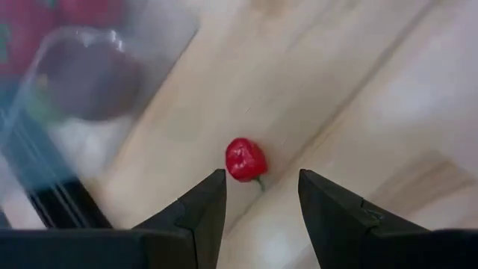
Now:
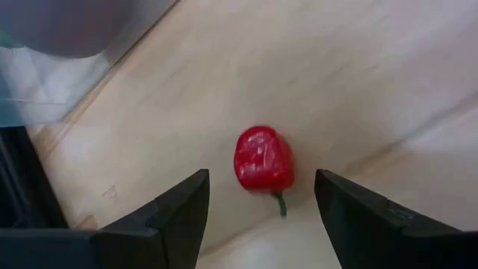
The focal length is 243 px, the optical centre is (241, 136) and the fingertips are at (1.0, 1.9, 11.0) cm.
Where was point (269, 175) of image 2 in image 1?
[250, 168]
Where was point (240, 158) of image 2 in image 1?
[229, 160]
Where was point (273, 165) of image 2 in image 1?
[251, 161]
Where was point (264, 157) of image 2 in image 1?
[244, 157]
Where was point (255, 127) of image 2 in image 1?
[235, 139]
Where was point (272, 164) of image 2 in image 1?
[250, 161]
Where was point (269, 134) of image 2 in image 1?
[243, 142]
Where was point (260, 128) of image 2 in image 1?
[239, 140]
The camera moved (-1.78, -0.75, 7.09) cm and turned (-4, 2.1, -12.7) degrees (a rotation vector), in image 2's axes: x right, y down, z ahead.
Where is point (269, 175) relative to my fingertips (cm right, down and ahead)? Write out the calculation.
Match in image 1: (250, 168)
Lens distortion: small
Corrected for the turn = (250, 168) rotated by (4, -2.1, 12.7) degrees = (236, 151)
Shift in x = 236 − 269 = -33 px
Pixels from centre = 236 − 241 = -5 px
Depth = (focal length × move right − pixels from centre × move ahead) ÷ shift = (243 × (-1.78) − (-5) × 7.09) ÷ (-33) = (-432.54 − (-35.45)) ÷ (-33) = -397.09 ÷ (-33) = 12.0 cm
Right of the camera = (x − centre x) × depth ÷ focal length = (269 − 241) × 12.0 ÷ 243 = 1.4 cm
Down from the camera = (y − centre y) × depth ÷ focal length = (175 − 136) × 12.0 ÷ 243 = 1.9 cm
From the fingertips = (right, down, depth) − fingertips = (1.4, 1.9, 12.0) − (1.0, 1.9, 11.0) = (0.4, 0.0, 1.0) cm
Is that point where the fingertips would close? maybe
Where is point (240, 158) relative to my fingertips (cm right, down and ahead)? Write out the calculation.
Match in image 1: (229, 160)
Lens distortion: small
Corrected for the turn = (229, 160) rotated by (4, -2.1, 12.7) degrees = (217, 139)
Shift in x = 217 − 240 = -23 px
Pixels from centre = 217 − 241 = -24 px
Depth = (focal length × move right − pixels from centre × move ahead) ÷ shift = (243 × (-1.78) − (-24) × 7.09) ÷ (-23) = (-432.54 − (-170.16)) ÷ (-23) = -262.38 ÷ (-23) = 11.4 cm
Right of the camera = (x − centre x) × depth ÷ focal length = (240 − 241) × 11.4 ÷ 243 = 0.0 cm
Down from the camera = (y − centre y) × depth ÷ focal length = (158 − 136) × 11.4 ÷ 243 = 1.0 cm
From the fingertips = (right, down, depth) − fingertips = (0.0, 1.0, 11.4) − (1.0, 1.9, 11.0) = (-1.0, -0.9, 0.4) cm
Is that point where the fingertips would close? maybe
